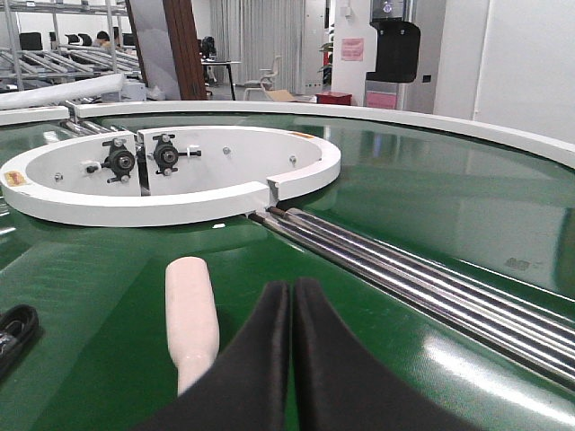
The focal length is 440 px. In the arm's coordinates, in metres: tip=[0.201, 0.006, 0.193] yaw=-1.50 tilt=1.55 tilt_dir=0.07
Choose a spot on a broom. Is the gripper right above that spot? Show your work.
Broom: at (190, 314)
Where the gripper would land: below the picture
Error right in the picture ≈ -0.068 m
Error up in the picture ≈ 0.178 m
Picture right, in the arm's axes = (cos(yaw), sin(yaw)) = (cos(-1.50), sin(-1.50)) = (0.071, -0.997)
Picture up, in the arm's axes = (-sin(yaw), cos(yaw)) = (0.997, 0.071)
Move = error right × picture right + error up × picture up = -0.068 × (0.071, -0.997) + 0.178 × (0.997, 0.071) = (0.173, 0.080) m
Target = tip + move = (0.201, 0.006) + (0.173, 0.080) = (0.374, 0.086) m
Length of the move = √(0.173² + 0.080²) = 0.191 m
Lined up (within 0.02 m)? 0.191 ≥ 0.02, so no
